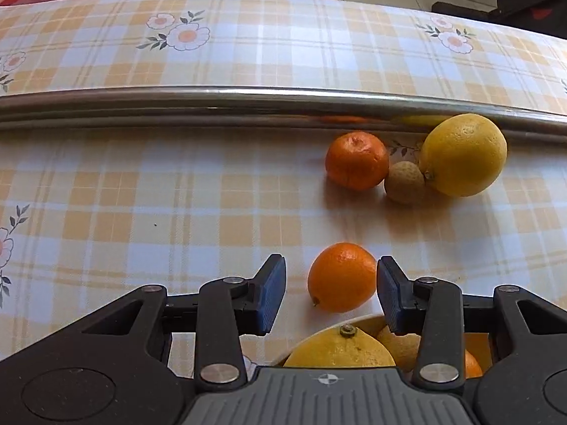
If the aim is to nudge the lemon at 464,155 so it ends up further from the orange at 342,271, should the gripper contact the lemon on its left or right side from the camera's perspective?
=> left
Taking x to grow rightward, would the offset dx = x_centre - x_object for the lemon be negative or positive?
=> negative
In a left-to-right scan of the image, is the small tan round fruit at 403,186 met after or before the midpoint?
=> after
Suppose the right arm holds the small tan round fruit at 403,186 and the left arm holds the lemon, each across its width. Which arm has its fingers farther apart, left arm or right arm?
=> left arm
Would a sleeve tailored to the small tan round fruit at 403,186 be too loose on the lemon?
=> no
